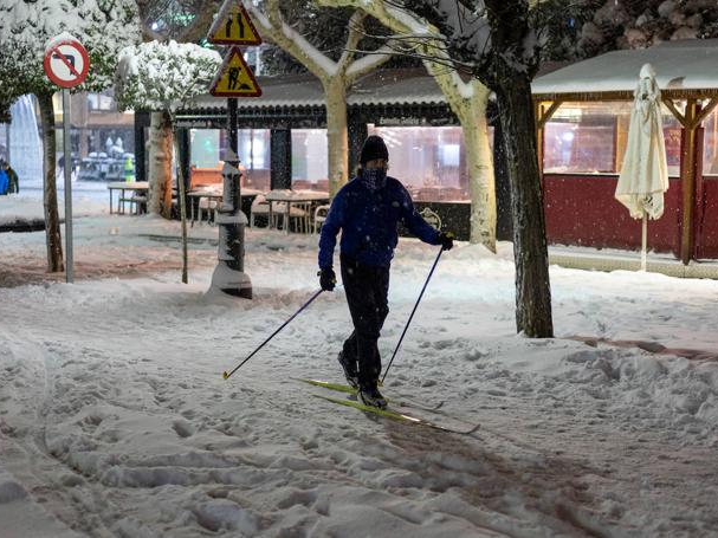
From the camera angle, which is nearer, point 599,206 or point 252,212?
point 599,206

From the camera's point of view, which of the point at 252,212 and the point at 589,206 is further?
the point at 252,212

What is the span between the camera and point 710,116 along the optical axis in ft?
52.8

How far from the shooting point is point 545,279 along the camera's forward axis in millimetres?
9611

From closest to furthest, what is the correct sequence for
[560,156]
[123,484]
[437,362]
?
[123,484] < [437,362] < [560,156]

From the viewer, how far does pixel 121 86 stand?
607 inches

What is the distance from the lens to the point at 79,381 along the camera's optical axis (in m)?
7.94

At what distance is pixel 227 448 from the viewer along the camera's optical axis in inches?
239

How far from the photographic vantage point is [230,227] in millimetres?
12367

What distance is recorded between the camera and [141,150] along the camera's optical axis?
29779 mm

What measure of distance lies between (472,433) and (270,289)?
751 cm

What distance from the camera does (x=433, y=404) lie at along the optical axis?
24.6 ft

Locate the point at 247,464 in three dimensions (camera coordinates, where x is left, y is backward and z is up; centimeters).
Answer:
(58, -578, -101)

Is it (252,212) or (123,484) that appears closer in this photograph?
(123,484)

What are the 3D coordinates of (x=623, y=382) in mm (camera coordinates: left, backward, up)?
(-1914, -8043, -820)

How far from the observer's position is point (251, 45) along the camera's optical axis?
39.7 ft

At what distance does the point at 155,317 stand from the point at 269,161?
47.2 feet

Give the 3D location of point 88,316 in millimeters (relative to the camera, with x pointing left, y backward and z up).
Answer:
(2805, -11499, -490)

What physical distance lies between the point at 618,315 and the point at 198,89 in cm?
708

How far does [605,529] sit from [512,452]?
1.37m

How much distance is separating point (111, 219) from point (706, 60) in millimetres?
15449

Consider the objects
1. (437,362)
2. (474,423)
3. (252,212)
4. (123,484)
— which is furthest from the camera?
(252,212)

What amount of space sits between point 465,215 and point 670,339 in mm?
11748
